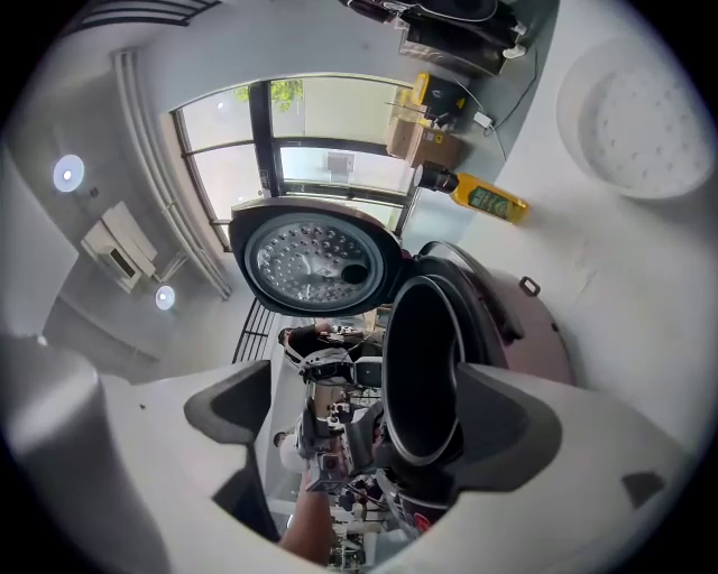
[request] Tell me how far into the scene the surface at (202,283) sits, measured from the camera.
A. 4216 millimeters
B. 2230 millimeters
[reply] A. 4216 millimeters
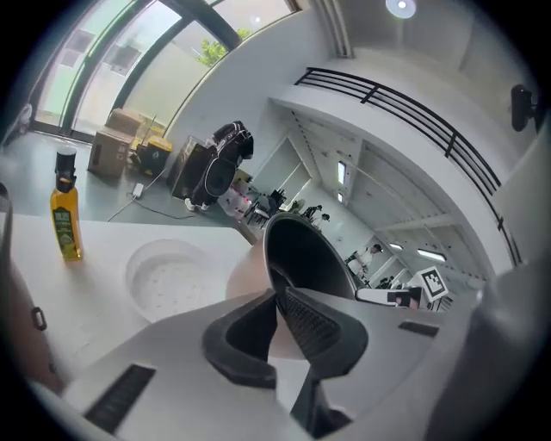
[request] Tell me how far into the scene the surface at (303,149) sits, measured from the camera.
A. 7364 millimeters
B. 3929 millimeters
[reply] B. 3929 millimeters
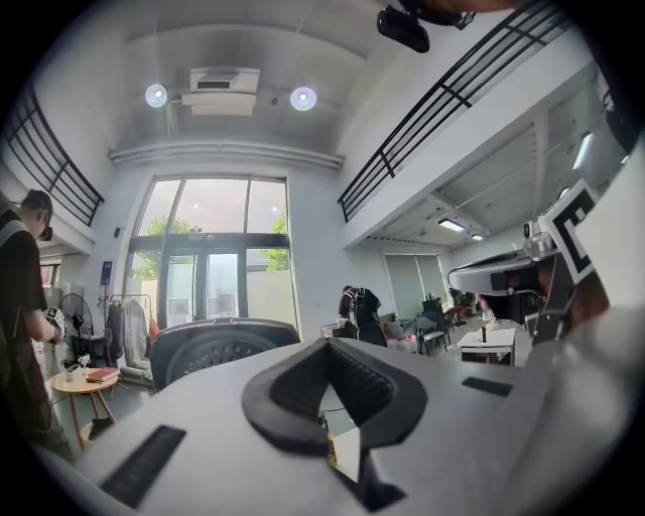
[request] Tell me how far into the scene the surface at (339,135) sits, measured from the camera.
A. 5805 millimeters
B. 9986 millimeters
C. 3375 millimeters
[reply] C. 3375 millimeters
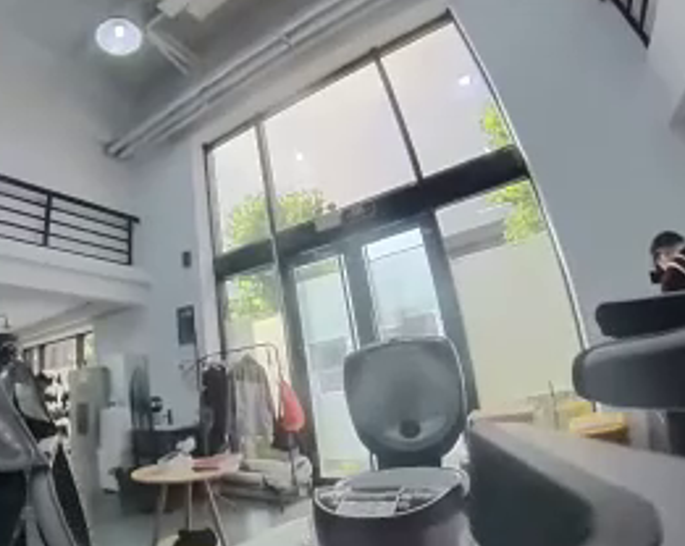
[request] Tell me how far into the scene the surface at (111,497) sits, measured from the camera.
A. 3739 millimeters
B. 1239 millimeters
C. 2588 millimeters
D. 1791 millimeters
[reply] A. 3739 millimeters
